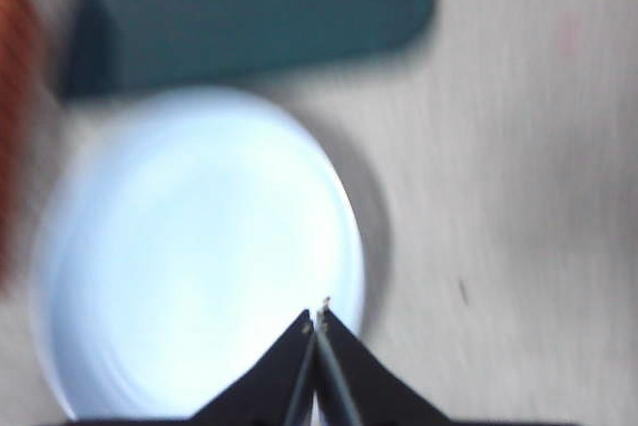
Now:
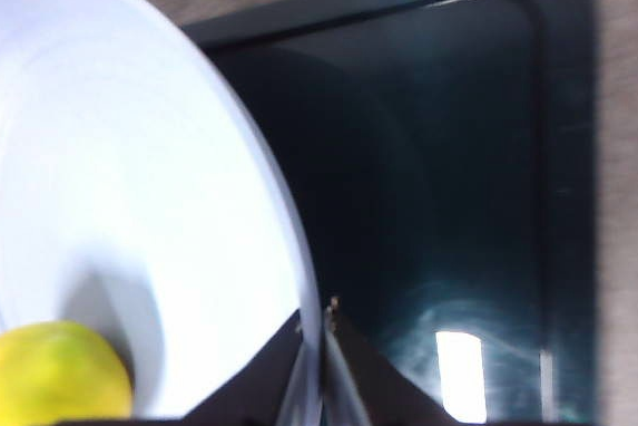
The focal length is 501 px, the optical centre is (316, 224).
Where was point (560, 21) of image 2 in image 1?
out of view
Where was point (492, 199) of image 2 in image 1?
out of view
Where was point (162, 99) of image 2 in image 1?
out of view
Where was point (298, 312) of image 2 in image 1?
on the gripper
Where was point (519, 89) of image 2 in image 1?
out of view
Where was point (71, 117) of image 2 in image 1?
out of view
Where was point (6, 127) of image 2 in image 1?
out of view
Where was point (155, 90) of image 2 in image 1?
out of view
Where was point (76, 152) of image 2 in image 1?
out of view
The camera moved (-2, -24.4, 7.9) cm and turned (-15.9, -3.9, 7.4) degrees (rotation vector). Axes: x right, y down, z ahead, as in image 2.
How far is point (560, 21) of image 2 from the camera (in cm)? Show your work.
Match in image 1: out of view, so can't triangulate
Depth ≈ 12.7 cm
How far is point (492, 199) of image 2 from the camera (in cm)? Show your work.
Match in image 1: out of view, so can't triangulate
Depth ≈ 14.1 cm
